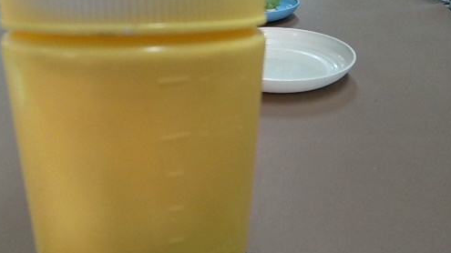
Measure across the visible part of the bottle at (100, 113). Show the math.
Real span ≈ 5.6 cm
Endpoints: (13, 113), (258, 113)
Apparent span = 258 − 13 = 245 px
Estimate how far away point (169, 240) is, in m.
0.078
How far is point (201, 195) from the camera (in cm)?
7.7
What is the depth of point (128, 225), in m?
0.076
